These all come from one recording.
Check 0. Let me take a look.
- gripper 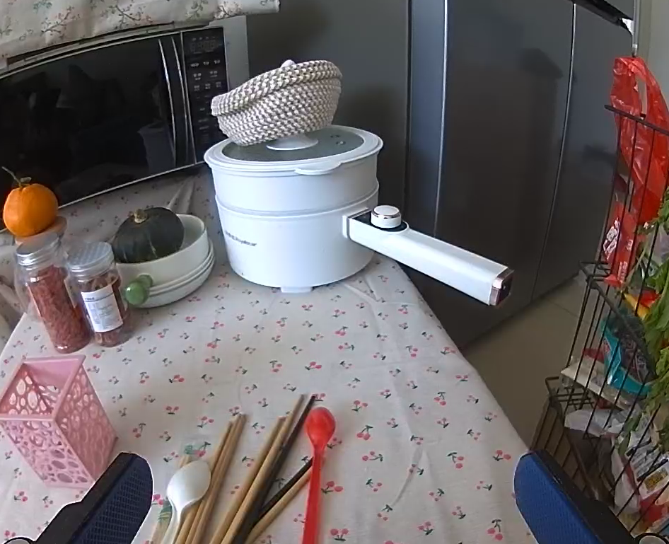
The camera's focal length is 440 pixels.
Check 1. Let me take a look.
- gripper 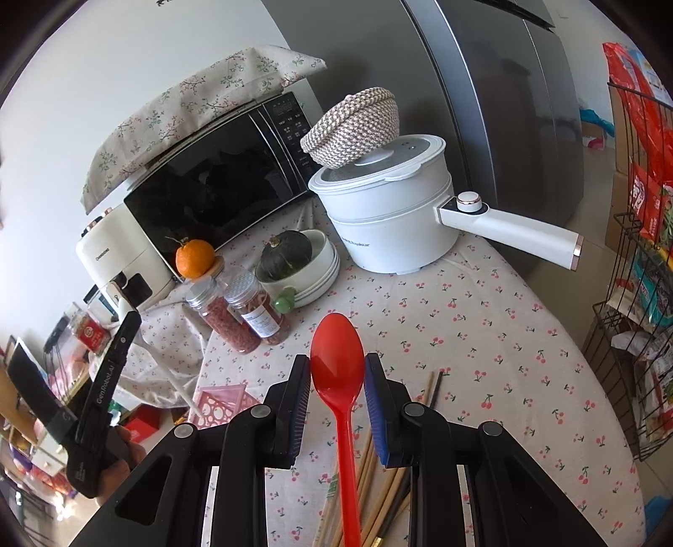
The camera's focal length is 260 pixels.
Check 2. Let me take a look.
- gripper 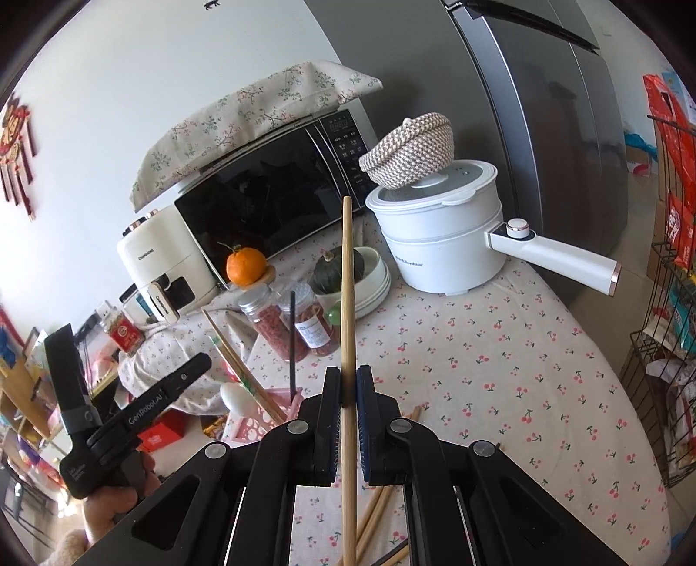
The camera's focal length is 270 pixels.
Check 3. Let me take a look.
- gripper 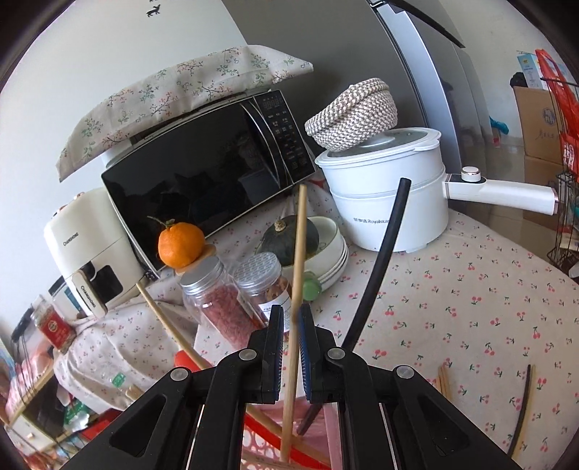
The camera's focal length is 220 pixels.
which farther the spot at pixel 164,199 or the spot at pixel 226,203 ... The spot at pixel 226,203
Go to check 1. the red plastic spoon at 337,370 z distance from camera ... 0.120 m
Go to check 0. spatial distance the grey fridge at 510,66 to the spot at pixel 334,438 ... 0.631 m
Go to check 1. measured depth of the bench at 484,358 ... 0.267 m
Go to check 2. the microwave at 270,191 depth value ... 0.534 m
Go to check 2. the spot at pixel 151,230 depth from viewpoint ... 0.515 m
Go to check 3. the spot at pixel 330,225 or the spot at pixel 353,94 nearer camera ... The spot at pixel 353,94
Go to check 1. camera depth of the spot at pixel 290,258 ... 0.435 m
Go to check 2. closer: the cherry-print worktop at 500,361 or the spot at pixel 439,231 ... The cherry-print worktop at 500,361
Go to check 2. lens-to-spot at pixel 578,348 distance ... 0.255 m
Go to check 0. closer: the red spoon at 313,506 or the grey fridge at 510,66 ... The red spoon
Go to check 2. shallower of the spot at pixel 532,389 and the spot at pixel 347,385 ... The spot at pixel 347,385
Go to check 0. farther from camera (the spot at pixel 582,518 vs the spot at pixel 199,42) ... The spot at pixel 199,42
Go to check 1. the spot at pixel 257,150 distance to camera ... 0.480 m
